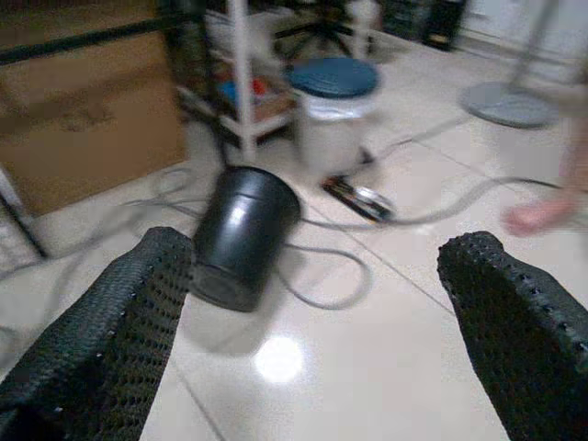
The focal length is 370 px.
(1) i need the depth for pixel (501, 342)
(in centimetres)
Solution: Roughly 7.6 cm.
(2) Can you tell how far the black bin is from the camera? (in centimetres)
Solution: Roughly 75.2 cm.
